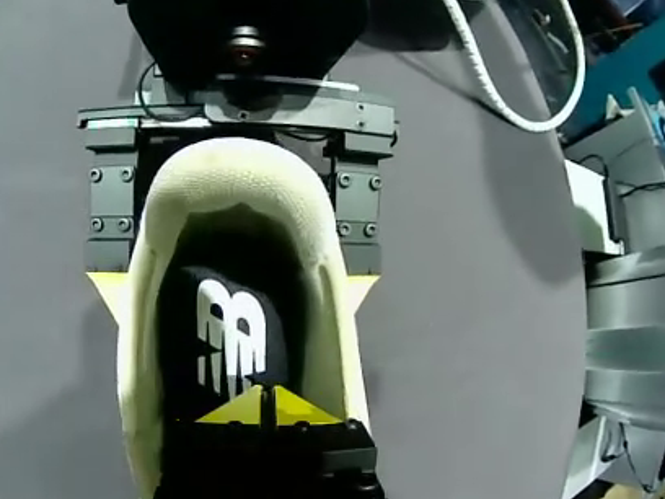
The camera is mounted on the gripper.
**Question:** Tell me which of point (525, 35) and point (365, 75) sits nearer to the lens.
**Answer:** point (365, 75)

**Question:** How far from the camera would you say point (313, 429) is? A rough figure will do.
**Answer:** 83 mm

**Question:** Give me the range from the camera to point (387, 22). A rough figure will do.
**Answer:** 260 mm

**Question:** whats closer to the camera point (295, 411) or point (460, 48)
**Answer:** point (295, 411)

**Question:** camera to point (341, 175) distance pls
A rough figure will do.
**Answer:** 141 mm

